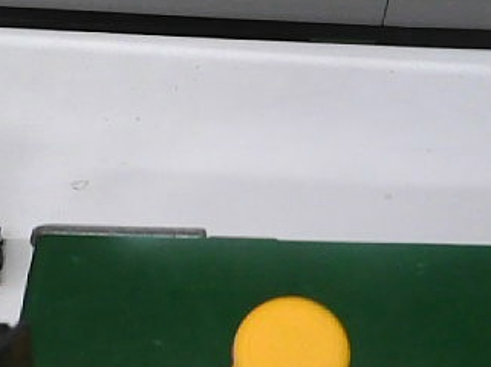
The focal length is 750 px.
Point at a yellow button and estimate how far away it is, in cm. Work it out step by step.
Location: (291, 352)
Edge pixels: (233, 354), (349, 354)
Apparent span = 349 − 233 = 116 px
Real span ≈ 4.1 cm
Depth = focal length × real span ÷ apparent span = 750 × 4.1 ÷ 116 = 26.5 cm
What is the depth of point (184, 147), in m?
0.448
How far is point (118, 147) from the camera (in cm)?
44.5
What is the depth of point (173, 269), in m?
0.335
